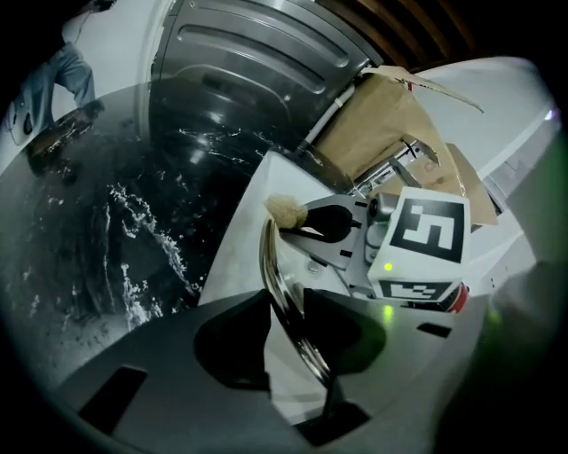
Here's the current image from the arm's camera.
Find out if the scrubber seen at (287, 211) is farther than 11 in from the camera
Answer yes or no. No
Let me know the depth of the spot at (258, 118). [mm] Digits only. 203
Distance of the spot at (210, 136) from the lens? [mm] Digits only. 112
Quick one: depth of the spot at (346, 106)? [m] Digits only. 0.283
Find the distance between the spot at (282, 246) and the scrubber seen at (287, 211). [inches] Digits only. 5.4
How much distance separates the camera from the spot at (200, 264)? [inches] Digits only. 2.4
